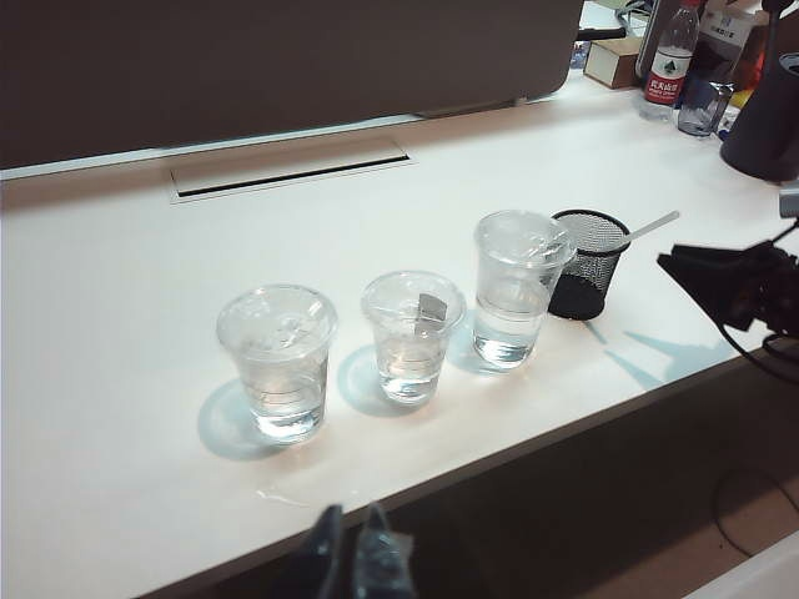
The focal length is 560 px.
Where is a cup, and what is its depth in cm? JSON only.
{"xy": [276, 330], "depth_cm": 45.6}
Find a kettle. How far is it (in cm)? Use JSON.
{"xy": [762, 144], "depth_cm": 94.8}
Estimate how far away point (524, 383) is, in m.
0.590
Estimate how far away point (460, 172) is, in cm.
94.3
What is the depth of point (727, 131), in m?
1.086
